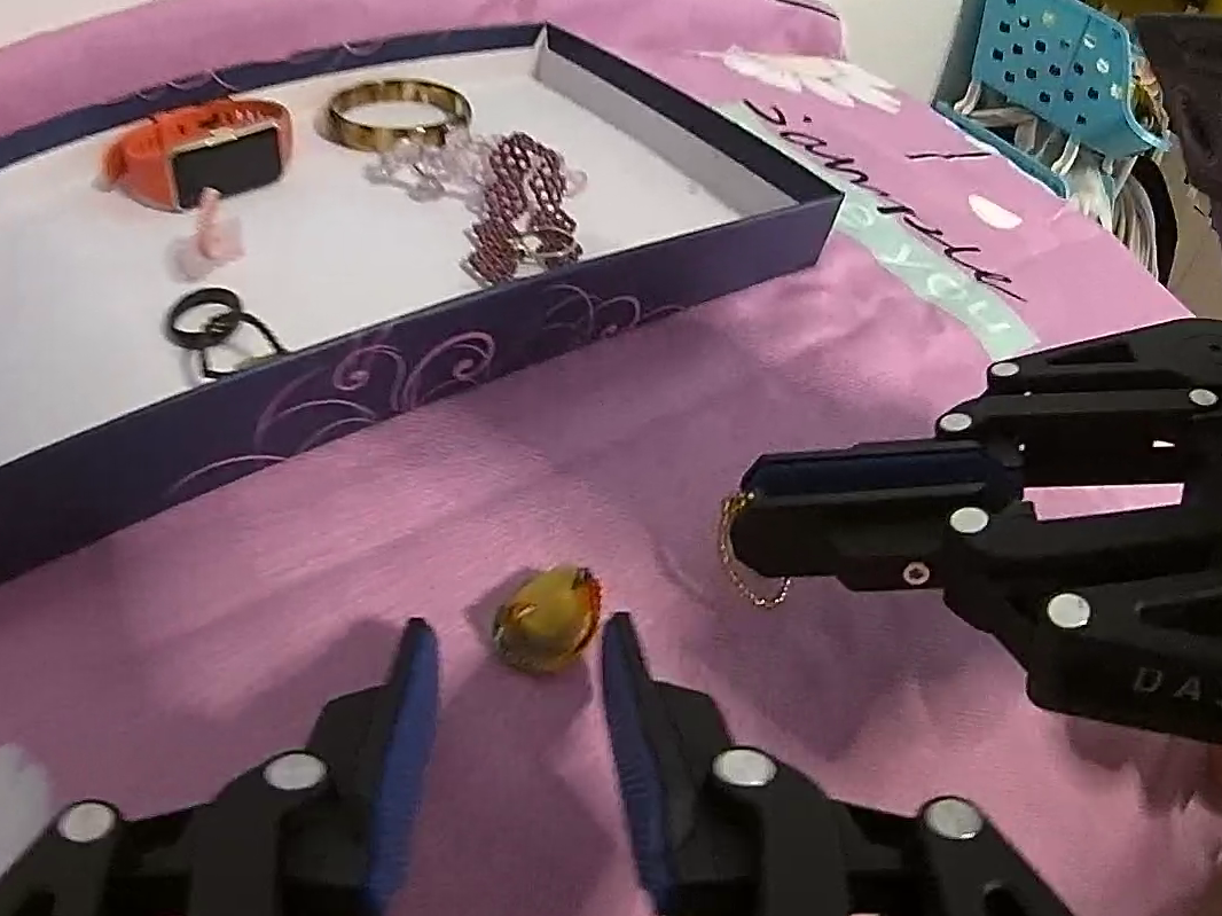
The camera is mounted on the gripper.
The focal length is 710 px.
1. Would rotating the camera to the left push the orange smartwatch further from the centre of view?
no
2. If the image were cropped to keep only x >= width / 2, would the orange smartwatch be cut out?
yes
